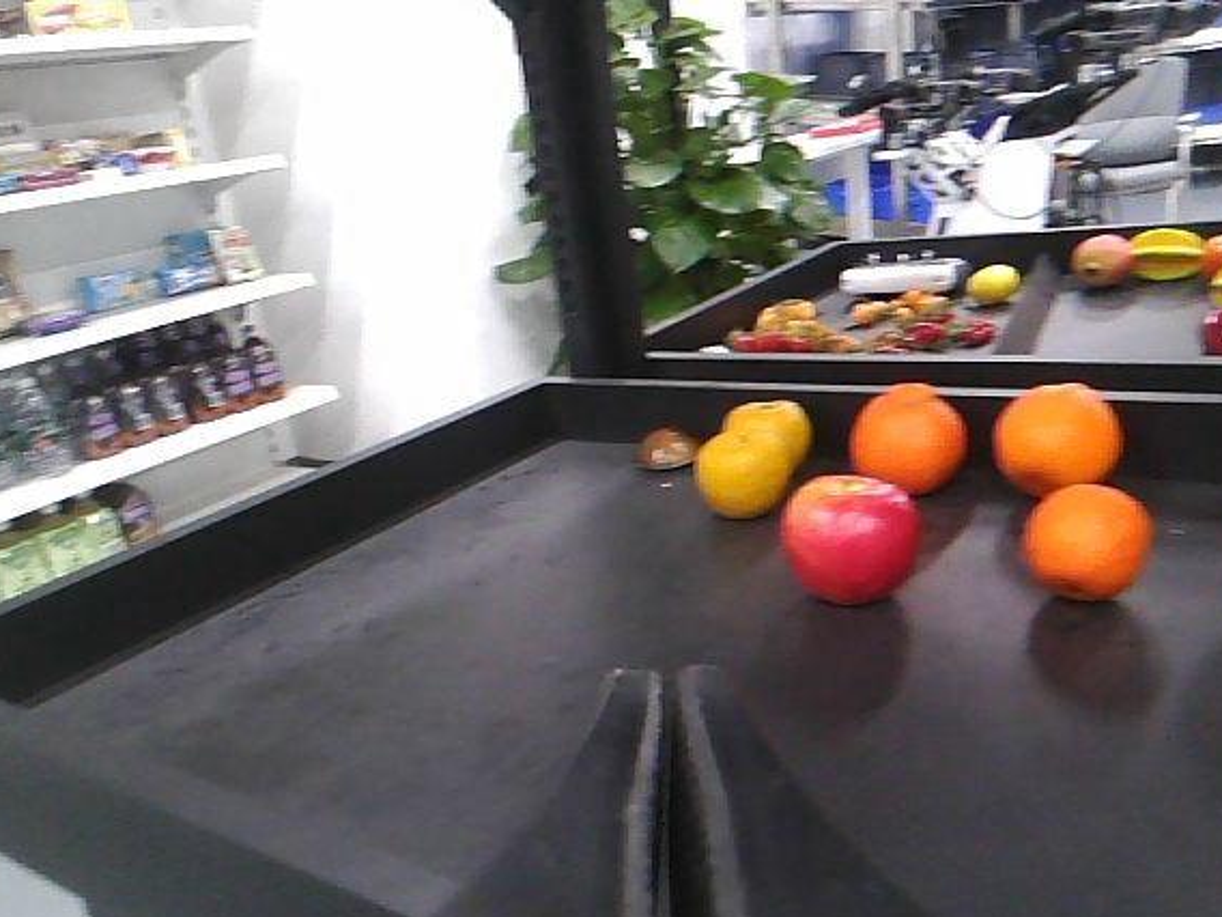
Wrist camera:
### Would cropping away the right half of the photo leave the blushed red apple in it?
no

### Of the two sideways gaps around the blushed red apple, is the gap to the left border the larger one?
yes

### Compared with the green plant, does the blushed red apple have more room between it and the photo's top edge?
yes

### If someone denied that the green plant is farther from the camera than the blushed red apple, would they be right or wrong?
wrong

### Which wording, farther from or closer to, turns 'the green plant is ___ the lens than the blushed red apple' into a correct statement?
farther from

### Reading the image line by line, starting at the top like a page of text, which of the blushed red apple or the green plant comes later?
the blushed red apple

